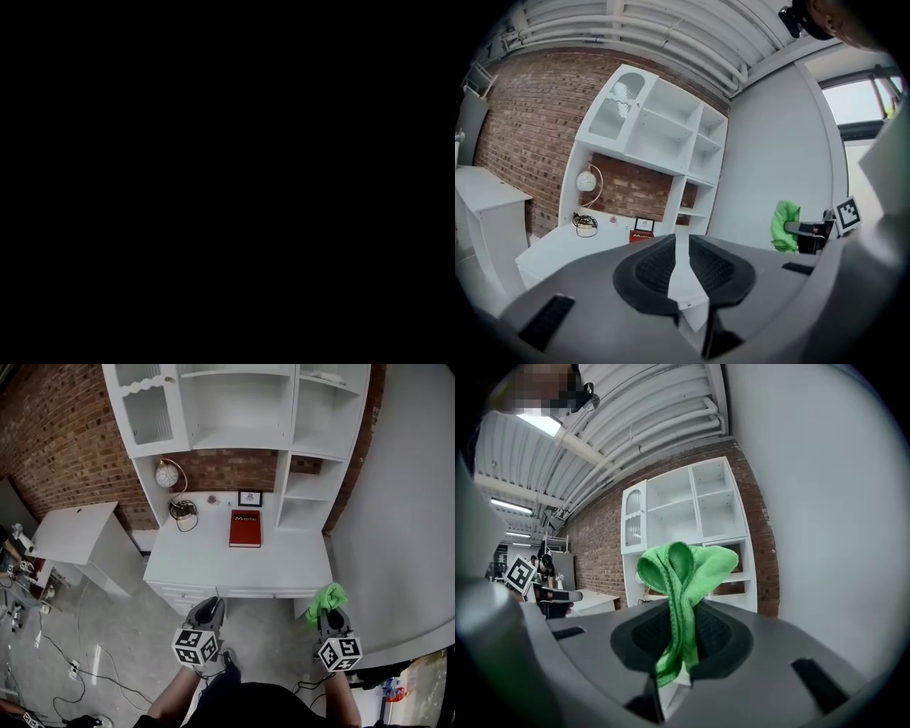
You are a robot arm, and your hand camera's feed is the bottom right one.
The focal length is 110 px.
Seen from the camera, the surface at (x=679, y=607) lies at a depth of 9 centimeters.
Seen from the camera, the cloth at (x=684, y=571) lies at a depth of 10 centimeters.
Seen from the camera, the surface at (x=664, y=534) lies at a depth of 105 centimeters.
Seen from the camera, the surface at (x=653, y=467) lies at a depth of 129 centimeters.
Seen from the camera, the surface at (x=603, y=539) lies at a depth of 149 centimeters.
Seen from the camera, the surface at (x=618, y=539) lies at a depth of 136 centimeters.
